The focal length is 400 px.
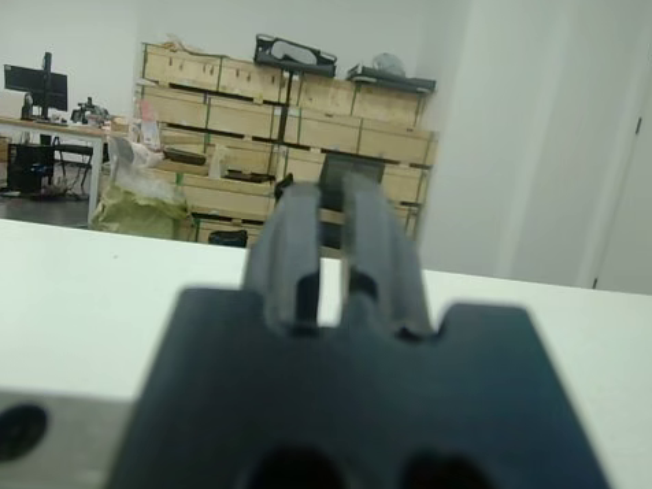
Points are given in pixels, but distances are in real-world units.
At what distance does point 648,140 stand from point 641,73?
47.7cm

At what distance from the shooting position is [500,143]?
251.4 cm

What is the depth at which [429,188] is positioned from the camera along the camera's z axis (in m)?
2.625

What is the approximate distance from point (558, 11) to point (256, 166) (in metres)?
2.091

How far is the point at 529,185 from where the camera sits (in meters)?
2.538

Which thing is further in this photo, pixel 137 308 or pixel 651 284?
pixel 651 284

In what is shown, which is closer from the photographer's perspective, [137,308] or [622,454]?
[622,454]

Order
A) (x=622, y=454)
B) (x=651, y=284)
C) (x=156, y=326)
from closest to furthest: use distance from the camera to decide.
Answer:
1. (x=622, y=454)
2. (x=156, y=326)
3. (x=651, y=284)

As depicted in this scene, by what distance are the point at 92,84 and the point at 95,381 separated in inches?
156.68

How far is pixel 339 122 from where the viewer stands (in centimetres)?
262.9

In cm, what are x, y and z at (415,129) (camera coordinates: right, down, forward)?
(60.1, -77.1, 265.7)

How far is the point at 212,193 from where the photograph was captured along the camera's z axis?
264.2 cm

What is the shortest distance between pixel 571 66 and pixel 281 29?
1971mm

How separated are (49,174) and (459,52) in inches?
136.13

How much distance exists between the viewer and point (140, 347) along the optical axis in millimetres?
333

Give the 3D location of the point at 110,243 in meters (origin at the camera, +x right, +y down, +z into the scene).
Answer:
(-0.316, -0.002, 0.596)

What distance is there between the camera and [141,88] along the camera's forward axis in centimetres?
257.1

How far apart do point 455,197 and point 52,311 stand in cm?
250.9

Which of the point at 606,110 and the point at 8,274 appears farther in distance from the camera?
the point at 606,110

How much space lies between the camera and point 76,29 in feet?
11.118

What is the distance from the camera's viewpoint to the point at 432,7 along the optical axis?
2861 millimetres

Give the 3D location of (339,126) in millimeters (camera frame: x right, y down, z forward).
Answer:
(86, -782, 2635)

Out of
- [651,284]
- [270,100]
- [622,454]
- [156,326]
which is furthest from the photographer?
[270,100]
